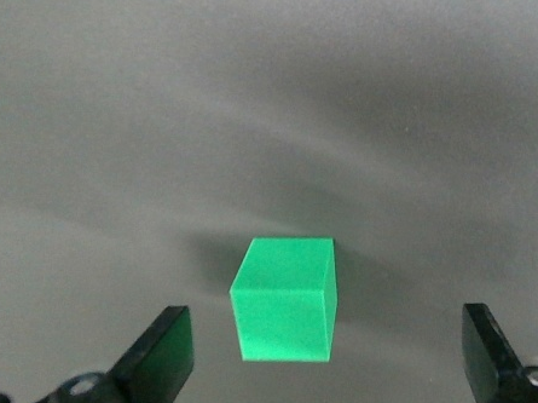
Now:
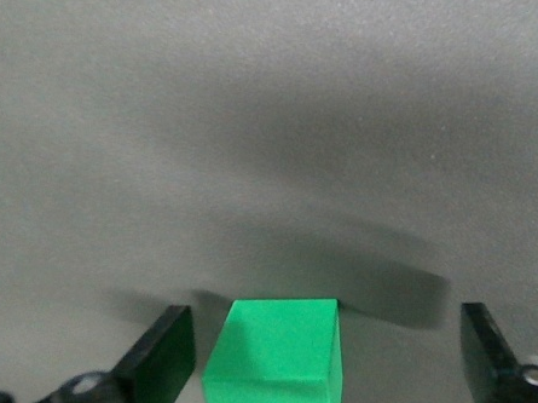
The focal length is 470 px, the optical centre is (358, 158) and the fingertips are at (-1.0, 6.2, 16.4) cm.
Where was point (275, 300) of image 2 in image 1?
[284, 238]
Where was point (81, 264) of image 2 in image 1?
[126, 197]
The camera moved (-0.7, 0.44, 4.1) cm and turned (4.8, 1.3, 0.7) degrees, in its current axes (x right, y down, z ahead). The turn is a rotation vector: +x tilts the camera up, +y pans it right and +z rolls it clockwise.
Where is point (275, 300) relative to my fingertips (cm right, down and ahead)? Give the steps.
In image 1: (284, 238)
Lens distortion: small, but there's too little parallax to triangulate reliably
Depth by eye ≈ 15.4 cm
Right of the camera = (x - centre x) × depth / focal length = (275 - 358) × 15.4 / 470 = -2.7 cm
Down from the camera = (y - centre y) × depth / focal length = (300 - 158) × 15.4 / 470 = 4.7 cm
From the fingertips = (right, down, depth) - fingertips = (-2.7, 4.7, 15.4) - (-1.0, 6.2, 16.4) = (-1.7, -1.5, -1.0) cm
Would closing now pinch that exact spot? maybe
